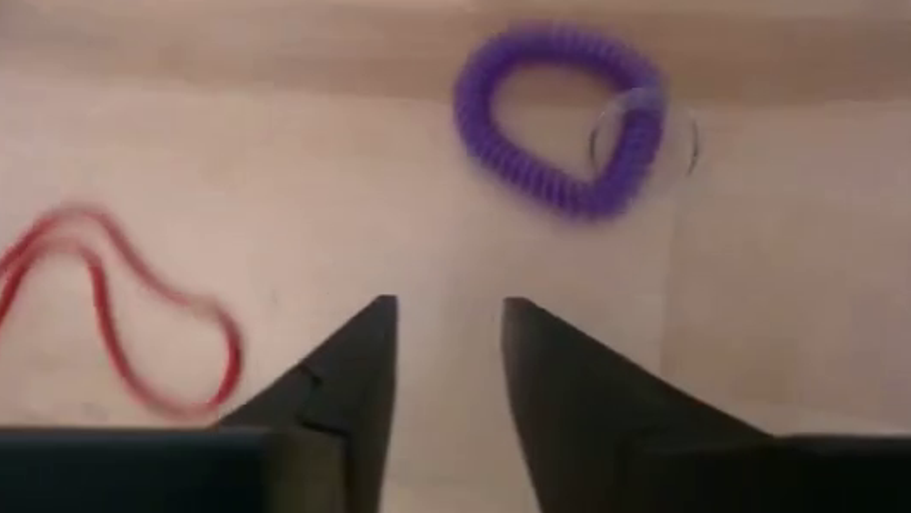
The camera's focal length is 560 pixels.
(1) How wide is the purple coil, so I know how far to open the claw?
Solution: Approximately 5.3 cm.
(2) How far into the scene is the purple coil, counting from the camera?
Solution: Roughly 13.9 cm.
